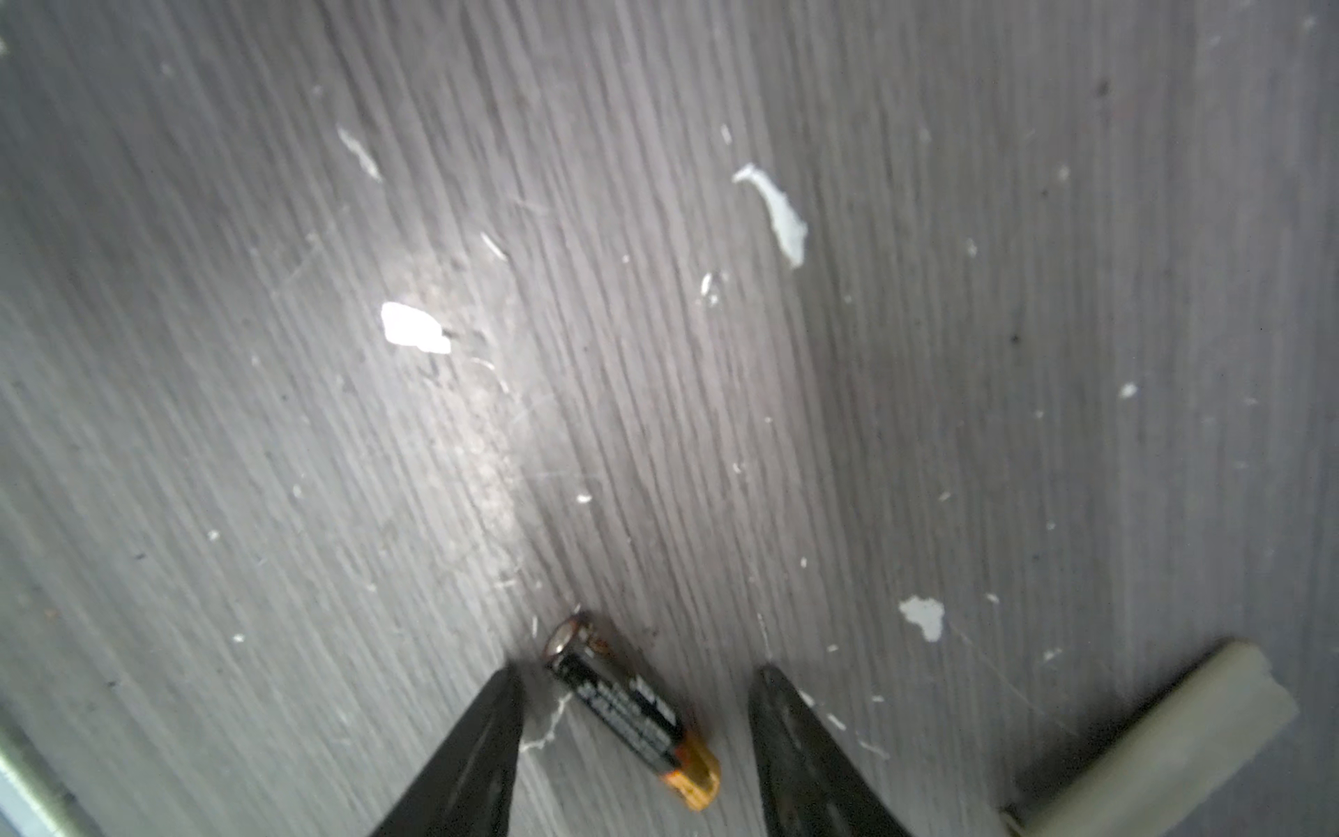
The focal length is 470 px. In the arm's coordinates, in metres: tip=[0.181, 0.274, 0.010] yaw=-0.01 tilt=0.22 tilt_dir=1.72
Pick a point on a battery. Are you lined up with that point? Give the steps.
Battery: at (629, 713)
Going straight down, the gripper lands at: (634, 690)
Error right in the image ~ 0.000 m
Error up in the image ~ 0.002 m
Image right, in the arm's axes = (cos(yaw), sin(yaw)) = (cos(-0.01), sin(-0.01)) = (1.000, -0.010)
Image up, in the arm's axes = (-sin(yaw), cos(yaw)) = (0.010, 1.000)
Move = error right * image right + error up * image up = 0.000 * (1.000, -0.010) + 0.002 * (0.010, 1.000) = (0.000, 0.002) m
New position = tip + move = (0.181, 0.274) + (0.000, 0.002) = (0.181, 0.276) m
Distance to move = sqrt(0.000**2 + 0.002**2) = 0.002 m
Lined up (within 0.02 m)? 0.002 < 0.02, so yes
